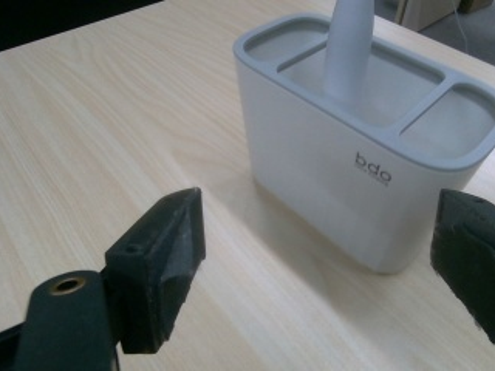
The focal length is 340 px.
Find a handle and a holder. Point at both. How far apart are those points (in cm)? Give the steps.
Handle: pixel (347, 47), depth ≈ 16.9 cm
Holder: pixel (347, 164), depth ≈ 17.3 cm
Difference in the image plane ≈ 5.9 cm
Depth difference = 17.3 − 16.9 = 0.4 cm
Straight-line distance = √(difference in the image plane² + depth difference²) = √(5.9² + 0.4²) = 5.9 cm
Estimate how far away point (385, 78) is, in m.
0.211
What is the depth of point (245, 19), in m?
0.448
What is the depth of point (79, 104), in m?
0.332
